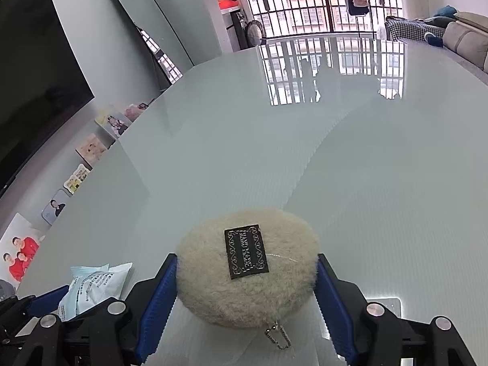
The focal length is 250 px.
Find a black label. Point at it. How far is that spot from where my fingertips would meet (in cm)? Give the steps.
Where the fingertips would meet: pixel (247, 271), depth ≈ 12.9 cm
Black label: pixel (246, 251), depth ≈ 10.4 cm
Forward = object depth − fingertip depth = 10.4 − 12.9 = -2.5 cm
Right of the fingertips ≈ -0.1 cm
Down from the fingertips ≈ -1.6 cm
Distance = √(forward² + right² + down²) = √((-2.5)² + (-0.1)² + (-1.6)²) = 3.0 cm
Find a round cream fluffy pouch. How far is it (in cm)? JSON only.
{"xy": [244, 278], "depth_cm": 9.8}
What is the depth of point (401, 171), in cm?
21.7
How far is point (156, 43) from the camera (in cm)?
148.8
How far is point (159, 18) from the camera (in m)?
1.482
